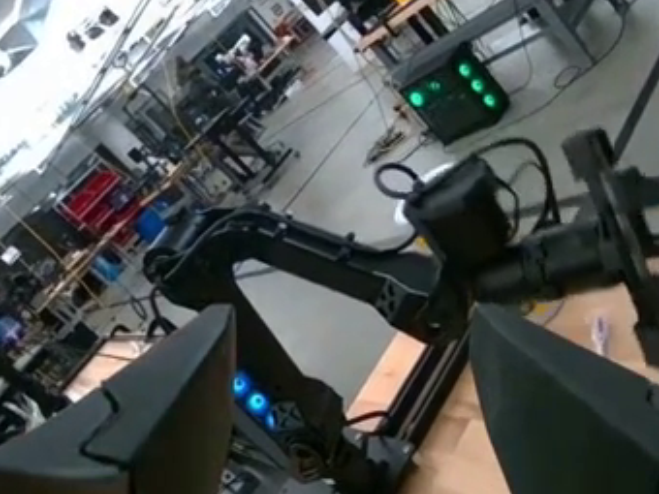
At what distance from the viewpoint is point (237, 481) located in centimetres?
241.3

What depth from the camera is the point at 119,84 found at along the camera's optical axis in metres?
5.205

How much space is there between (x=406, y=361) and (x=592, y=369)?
867mm

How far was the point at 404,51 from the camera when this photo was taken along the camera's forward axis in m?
4.020

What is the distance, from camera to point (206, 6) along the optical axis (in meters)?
5.334

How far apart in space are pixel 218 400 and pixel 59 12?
5683 mm

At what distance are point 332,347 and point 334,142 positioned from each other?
272.6cm

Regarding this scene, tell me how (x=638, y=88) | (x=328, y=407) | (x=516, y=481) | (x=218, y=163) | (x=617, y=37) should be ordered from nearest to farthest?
(x=516, y=481) → (x=328, y=407) → (x=638, y=88) → (x=617, y=37) → (x=218, y=163)

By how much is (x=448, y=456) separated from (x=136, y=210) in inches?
196.32

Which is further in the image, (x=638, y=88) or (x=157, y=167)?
(x=157, y=167)

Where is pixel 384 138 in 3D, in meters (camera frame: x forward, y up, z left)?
(4.870, 0.845, -0.421)

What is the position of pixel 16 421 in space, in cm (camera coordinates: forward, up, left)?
(238.6, -67.1, 120.9)

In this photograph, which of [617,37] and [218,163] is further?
[218,163]

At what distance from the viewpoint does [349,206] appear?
4.372 meters

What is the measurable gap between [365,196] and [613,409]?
4.236m

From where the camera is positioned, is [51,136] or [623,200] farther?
[51,136]

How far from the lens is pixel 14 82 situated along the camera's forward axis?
192.92 inches

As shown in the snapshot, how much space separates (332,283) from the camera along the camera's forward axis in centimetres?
59.0

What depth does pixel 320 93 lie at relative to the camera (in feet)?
18.557

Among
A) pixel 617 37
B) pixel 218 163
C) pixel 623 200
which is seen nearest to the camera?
pixel 623 200

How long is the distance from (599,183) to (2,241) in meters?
5.329

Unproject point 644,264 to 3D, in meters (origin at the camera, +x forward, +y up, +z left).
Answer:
(0.468, -0.012, -0.229)

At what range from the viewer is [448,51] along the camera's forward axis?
357.3 cm
